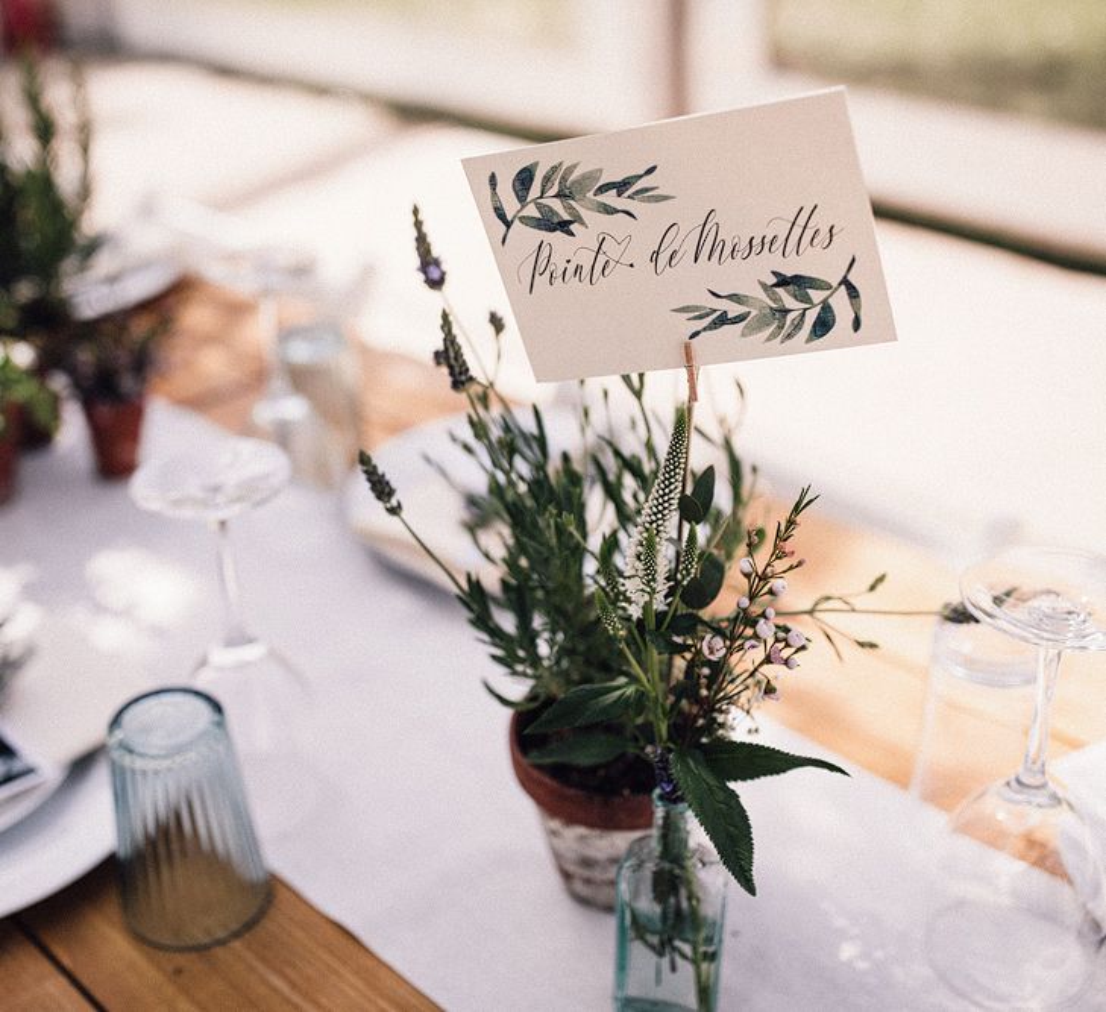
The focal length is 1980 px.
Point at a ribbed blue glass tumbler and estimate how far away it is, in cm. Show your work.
Location: (184, 823)
Edge pixels: (160, 689), (202, 947)
Size in pixels = √((202 − 160)² + (947 − 689)²) = 261 px
Actual size ≈ 12.0 cm
Depth = focal length × actual size / size in pixels = 1980 × 12.0 / 261 = 91.0 cm
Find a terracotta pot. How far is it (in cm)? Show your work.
Location: (583, 827)
Edge pixels: (512, 716), (613, 908)
Size in pixels = √((613 − 512)² + (908 − 716)²) = 217 px
Actual size ≈ 9.7 cm
Depth = focal length × actual size / size in pixels = 1980 × 9.7 / 217 = 88.5 cm
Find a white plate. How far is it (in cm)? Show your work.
Location: (431, 496)
Edge pixels: (370, 545), (553, 408)
Size in pixels = √((553 − 370)² + (545 − 408)²) = 229 px
Actual size ≈ 14.0 cm
Depth = focal length × actual size / size in pixels = 1980 × 14.0 / 229 = 121.0 cm
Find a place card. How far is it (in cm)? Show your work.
Location: (686, 240)
Edge pixels: (495, 252), (871, 228)
Size in pixels = √((871 − 495)² + (252 − 228)²) = 377 px
Actual size ≈ 14.7 cm
Depth = focal length × actual size / size in pixels = 1980 × 14.7 / 377 = 77.2 cm
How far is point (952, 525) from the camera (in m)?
1.189
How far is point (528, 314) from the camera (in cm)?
79.6
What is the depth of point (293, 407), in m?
1.277
